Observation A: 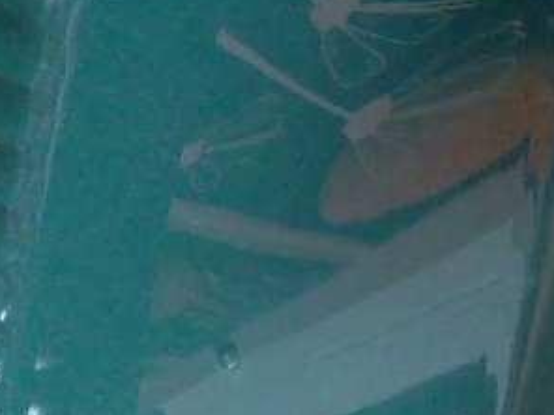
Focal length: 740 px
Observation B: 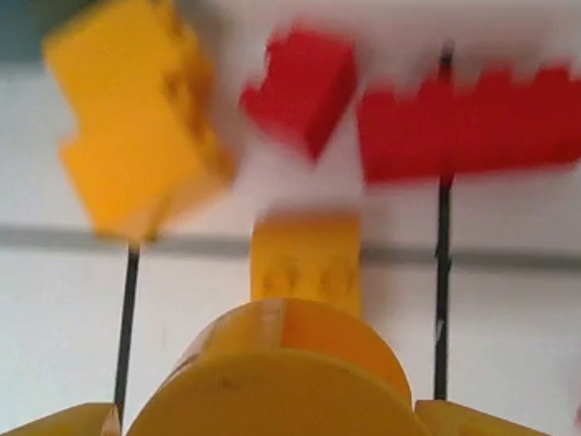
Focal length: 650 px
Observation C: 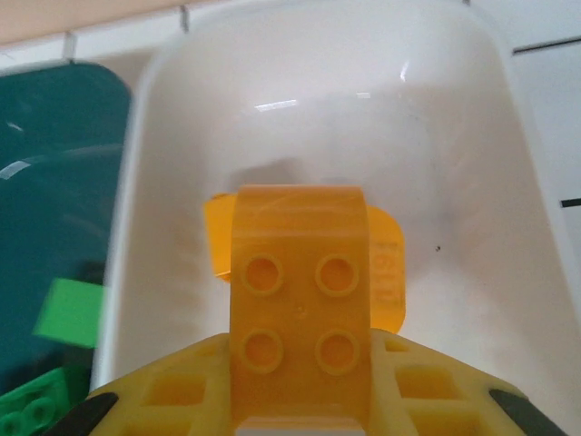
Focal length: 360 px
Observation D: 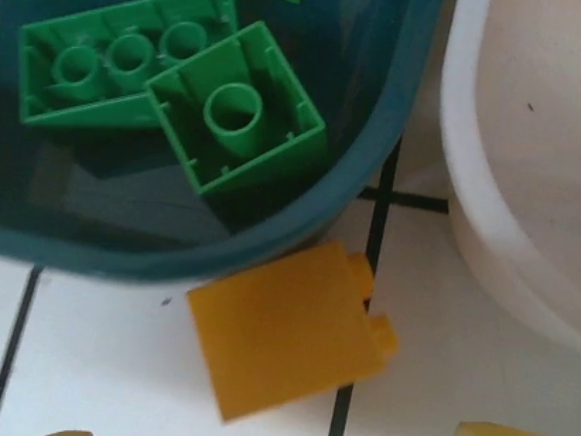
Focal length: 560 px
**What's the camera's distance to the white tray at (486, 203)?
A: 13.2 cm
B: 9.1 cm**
B

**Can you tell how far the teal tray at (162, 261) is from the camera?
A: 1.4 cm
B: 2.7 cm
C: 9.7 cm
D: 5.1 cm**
C

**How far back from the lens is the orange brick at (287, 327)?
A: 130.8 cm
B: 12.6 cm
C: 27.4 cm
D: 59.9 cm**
B

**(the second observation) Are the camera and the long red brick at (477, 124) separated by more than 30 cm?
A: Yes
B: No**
B

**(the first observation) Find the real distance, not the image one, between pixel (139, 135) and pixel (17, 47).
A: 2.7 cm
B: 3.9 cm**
B

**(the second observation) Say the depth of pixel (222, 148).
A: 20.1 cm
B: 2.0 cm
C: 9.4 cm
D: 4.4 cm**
A

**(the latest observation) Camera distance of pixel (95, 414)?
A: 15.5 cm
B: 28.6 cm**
A

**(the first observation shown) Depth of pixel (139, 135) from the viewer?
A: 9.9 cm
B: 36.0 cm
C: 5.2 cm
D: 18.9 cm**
D

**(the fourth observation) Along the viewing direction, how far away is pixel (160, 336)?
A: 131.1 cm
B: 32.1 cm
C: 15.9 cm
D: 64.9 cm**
C

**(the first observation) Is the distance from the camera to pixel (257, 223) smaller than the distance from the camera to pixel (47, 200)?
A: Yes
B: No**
A

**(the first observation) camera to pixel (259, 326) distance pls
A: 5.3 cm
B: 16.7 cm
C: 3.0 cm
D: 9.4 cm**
B

